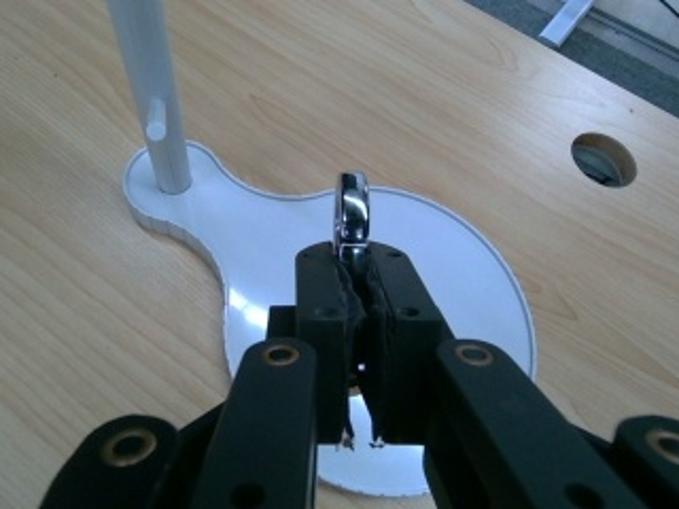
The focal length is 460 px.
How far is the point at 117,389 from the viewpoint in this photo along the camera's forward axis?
221 millimetres

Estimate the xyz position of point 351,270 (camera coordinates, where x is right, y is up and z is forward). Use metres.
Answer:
(0.002, -0.004, 0.103)

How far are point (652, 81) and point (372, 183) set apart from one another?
58.31 inches

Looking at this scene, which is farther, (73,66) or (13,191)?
(73,66)

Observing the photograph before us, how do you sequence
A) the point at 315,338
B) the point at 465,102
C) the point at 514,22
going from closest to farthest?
the point at 315,338 → the point at 465,102 → the point at 514,22

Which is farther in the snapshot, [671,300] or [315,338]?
[671,300]

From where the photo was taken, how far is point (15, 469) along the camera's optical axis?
199 mm

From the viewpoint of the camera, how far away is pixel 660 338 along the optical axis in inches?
11.43

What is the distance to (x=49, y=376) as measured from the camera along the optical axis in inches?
8.59

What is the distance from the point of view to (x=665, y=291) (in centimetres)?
30.6

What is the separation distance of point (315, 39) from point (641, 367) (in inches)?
12.27

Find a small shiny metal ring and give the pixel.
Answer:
[349,213]

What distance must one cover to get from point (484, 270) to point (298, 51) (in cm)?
21.0

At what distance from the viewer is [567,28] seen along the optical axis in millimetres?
1384

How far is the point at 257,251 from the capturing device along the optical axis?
0.832 feet

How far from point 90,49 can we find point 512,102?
311mm

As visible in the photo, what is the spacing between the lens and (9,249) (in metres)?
0.24

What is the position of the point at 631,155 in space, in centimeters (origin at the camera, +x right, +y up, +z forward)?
(21.6, 7.3, 35.5)
